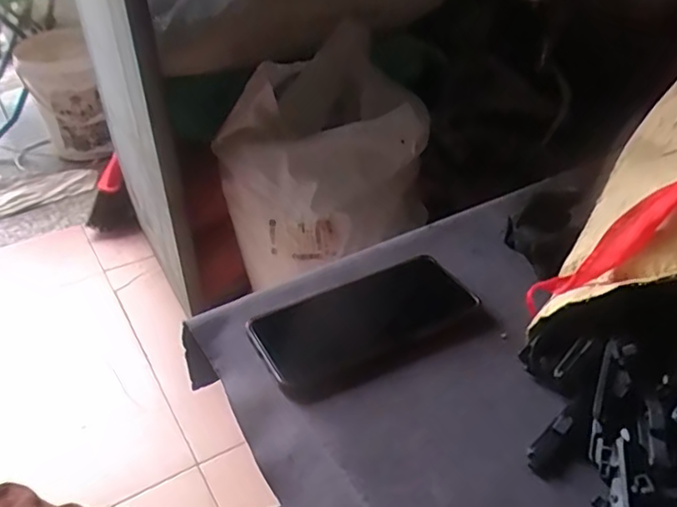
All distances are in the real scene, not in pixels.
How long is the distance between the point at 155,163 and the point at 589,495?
0.832 meters

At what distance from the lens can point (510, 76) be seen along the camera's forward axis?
1406 mm

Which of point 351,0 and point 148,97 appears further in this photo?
point 351,0

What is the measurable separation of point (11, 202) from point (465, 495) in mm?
1413

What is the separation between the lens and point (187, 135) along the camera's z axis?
1.037 metres

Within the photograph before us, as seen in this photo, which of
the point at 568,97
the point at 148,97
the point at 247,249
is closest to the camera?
the point at 148,97

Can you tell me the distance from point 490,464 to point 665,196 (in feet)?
0.629

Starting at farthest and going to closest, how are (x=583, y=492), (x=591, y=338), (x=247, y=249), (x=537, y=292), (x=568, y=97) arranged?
(x=568, y=97) → (x=247, y=249) → (x=537, y=292) → (x=591, y=338) → (x=583, y=492)

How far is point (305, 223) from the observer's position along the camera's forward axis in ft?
3.180

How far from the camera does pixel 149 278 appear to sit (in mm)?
1326

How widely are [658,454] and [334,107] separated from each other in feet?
2.843

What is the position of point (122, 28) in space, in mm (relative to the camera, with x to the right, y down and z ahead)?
(-316, -329, 884)

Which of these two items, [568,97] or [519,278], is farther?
[568,97]

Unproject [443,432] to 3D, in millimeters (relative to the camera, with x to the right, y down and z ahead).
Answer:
(66, 112, 378)

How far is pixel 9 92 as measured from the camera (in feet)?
5.858

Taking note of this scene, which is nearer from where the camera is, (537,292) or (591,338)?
(591,338)

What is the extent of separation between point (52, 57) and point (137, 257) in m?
0.465

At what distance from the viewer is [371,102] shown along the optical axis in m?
1.123

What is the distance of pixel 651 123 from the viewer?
0.485 metres

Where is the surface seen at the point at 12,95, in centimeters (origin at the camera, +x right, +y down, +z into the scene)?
(-96.3, -46.6, 177.9)

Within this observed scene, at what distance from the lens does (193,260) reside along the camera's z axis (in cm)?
111.9

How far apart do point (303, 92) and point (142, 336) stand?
2.020 feet

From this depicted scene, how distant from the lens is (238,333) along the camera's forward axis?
1.459ft
